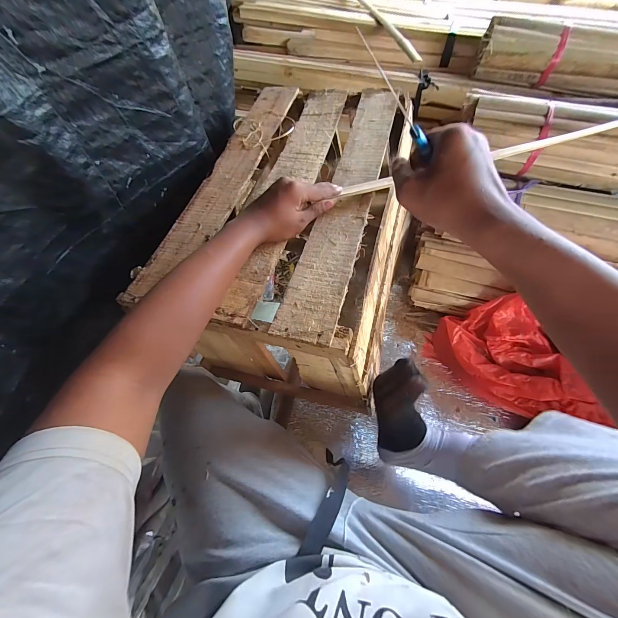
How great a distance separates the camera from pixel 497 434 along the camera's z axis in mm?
450

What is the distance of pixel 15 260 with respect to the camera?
0.44 meters

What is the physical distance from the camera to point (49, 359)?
1.684 feet

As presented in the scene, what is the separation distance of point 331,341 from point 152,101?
525 millimetres

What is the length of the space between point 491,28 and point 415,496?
1.09 m

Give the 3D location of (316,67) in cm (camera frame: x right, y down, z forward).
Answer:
(2.3, -72.4, 90.7)

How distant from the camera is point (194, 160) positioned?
24.97 inches

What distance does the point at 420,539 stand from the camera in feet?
1.22

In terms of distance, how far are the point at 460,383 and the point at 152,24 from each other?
876 millimetres

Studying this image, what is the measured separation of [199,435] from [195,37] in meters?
0.76

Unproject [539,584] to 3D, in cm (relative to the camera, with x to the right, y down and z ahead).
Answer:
(23.0, 27.5, 30.2)

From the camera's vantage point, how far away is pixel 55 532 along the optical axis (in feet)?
0.59

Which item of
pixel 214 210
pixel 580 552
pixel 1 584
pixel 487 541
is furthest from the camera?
pixel 214 210

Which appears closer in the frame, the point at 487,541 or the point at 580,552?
the point at 580,552

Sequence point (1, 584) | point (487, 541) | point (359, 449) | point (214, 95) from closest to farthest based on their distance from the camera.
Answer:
point (1, 584) < point (487, 541) < point (359, 449) < point (214, 95)

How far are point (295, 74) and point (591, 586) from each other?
1207 mm

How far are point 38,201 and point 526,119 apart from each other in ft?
2.89

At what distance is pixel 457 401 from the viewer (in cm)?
67.1

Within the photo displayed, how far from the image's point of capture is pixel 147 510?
3.120 feet

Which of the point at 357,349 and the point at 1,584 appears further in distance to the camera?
the point at 357,349

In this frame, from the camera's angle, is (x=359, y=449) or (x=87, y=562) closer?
(x=87, y=562)

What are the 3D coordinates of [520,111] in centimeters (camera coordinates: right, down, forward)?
(43.5, -40.6, 62.0)

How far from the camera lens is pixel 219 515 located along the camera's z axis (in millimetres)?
416
